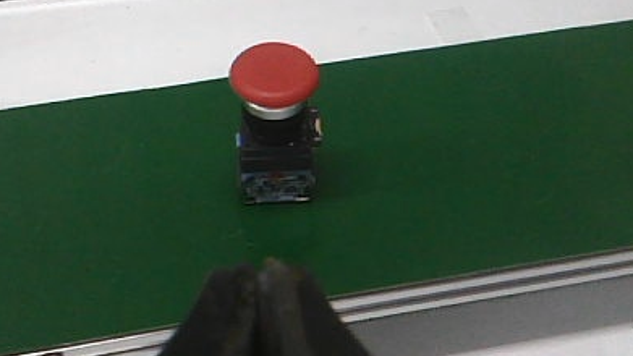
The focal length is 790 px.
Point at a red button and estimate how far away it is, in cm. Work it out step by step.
Pixel: (274, 76)
Opposite edges: (230, 75), (318, 75)
Size in the image = 318 - 230 = 88 px
Real size ≈ 3.5 cm
Depth = focal length * real size / size in the image = 790 * 3.5 / 88 = 31.4 cm
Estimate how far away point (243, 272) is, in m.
0.112
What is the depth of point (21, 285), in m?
0.350
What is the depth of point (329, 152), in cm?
39.8
